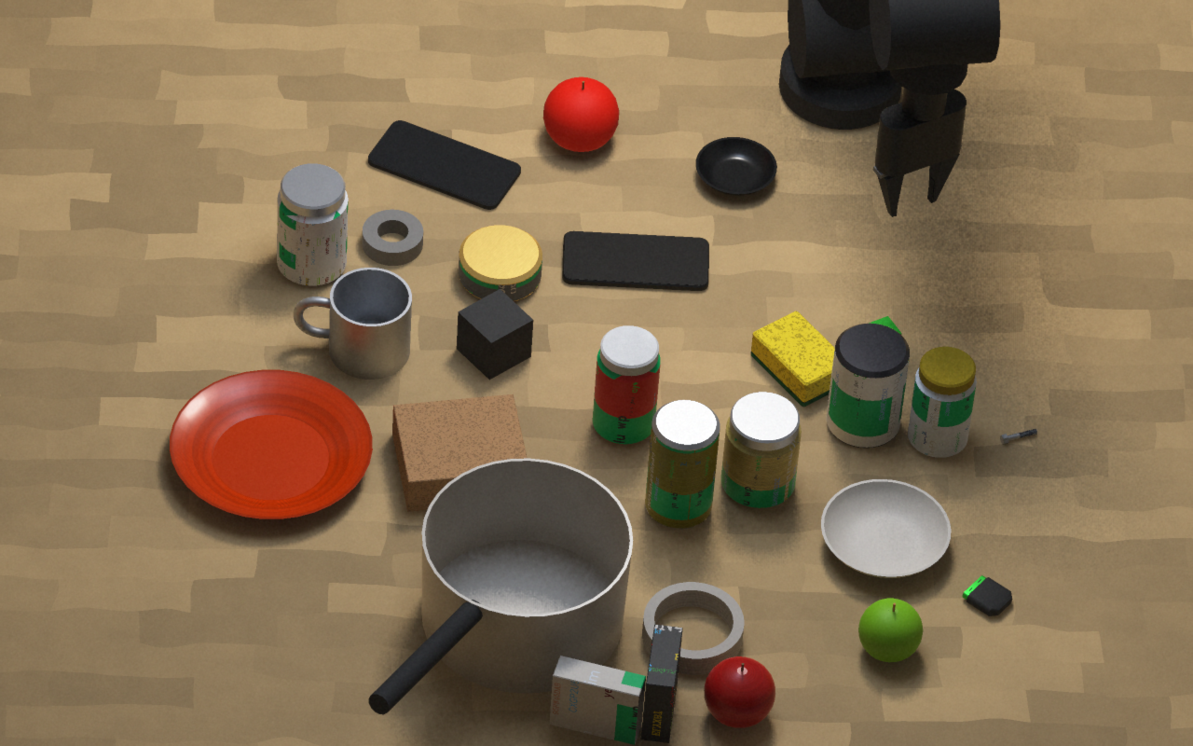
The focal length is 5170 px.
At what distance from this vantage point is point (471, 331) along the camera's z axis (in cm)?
516.8

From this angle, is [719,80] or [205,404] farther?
[719,80]

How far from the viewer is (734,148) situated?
5416 mm

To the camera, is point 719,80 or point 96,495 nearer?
point 96,495

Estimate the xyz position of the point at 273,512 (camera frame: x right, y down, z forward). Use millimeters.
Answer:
(-314, 135, 5023)

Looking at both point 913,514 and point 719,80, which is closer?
point 913,514

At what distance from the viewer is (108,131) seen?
17.714 ft

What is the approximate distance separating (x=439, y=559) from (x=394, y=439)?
175 millimetres

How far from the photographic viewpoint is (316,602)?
496.9 centimetres

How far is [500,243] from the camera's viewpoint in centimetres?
526.6

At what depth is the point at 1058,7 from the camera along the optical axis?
5.607m

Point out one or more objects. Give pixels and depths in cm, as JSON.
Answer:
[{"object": "box", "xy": [597, 699], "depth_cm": 483.5}]

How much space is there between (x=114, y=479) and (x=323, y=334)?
273mm

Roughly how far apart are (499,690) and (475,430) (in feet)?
0.981

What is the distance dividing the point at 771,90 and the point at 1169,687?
887mm

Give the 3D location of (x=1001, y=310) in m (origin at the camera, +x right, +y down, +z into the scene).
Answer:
(0.414, -0.063, 5.286)

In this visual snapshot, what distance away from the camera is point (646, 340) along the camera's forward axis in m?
5.072

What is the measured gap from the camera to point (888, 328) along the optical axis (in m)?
5.107
